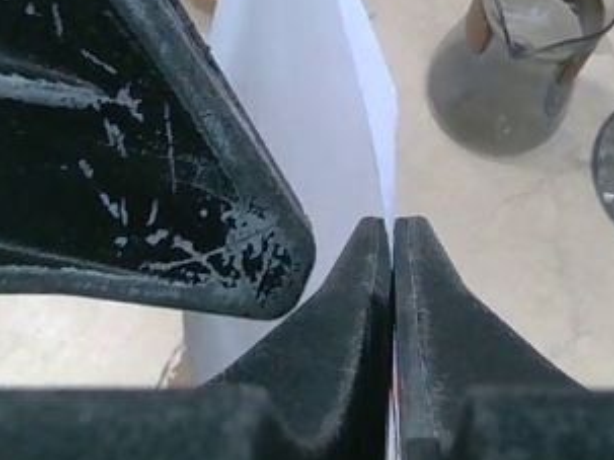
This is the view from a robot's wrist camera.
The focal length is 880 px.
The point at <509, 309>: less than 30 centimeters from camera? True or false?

false

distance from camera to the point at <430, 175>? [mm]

521 millimeters

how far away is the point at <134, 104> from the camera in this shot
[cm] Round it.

10 centimeters

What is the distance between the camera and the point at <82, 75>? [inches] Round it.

4 inches

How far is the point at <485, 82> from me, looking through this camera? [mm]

466 millimeters

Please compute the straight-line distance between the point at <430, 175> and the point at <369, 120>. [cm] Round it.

39 centimeters

